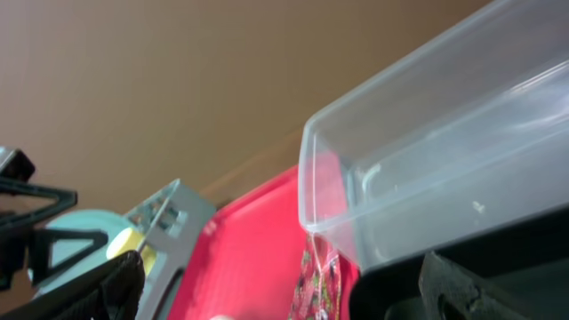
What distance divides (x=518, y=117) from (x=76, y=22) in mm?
716

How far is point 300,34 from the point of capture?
20.87 inches

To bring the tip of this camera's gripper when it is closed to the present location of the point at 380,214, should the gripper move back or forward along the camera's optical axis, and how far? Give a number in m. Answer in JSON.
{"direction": "forward", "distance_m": 0.095}

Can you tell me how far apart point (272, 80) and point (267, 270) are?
37.1 centimetres

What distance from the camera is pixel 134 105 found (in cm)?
63.8

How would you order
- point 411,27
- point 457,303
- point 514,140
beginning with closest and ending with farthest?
1. point 457,303
2. point 514,140
3. point 411,27

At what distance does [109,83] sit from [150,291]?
1.449ft

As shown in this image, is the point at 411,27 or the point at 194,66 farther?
the point at 194,66

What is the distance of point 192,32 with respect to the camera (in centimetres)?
54.1

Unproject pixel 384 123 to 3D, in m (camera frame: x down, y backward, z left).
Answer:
(-0.043, -0.345, -0.123)

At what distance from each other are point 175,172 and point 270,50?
397 mm

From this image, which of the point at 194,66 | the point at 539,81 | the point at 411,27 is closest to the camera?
the point at 539,81

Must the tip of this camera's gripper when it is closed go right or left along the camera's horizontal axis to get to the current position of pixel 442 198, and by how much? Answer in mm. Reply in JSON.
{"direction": "right", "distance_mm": 101}

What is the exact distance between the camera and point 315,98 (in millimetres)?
598

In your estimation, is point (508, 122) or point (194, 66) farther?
point (194, 66)

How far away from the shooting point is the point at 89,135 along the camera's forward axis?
2.271ft

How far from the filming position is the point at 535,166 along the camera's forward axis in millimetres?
238

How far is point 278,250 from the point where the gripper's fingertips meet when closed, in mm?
296

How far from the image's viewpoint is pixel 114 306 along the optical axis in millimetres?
79

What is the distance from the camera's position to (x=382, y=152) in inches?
14.57

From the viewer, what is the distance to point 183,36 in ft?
1.790

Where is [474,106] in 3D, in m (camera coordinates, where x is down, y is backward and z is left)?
(-0.060, -0.323, -0.218)

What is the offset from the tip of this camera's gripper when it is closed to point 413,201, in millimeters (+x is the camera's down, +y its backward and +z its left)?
(-8, -86, -83)

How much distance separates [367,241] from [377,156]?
7.14 inches

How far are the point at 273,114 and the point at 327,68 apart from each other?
0.488 feet

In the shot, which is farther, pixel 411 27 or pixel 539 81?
pixel 411 27

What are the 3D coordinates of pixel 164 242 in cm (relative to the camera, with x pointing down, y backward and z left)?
(13.8, -47.7, 19.4)
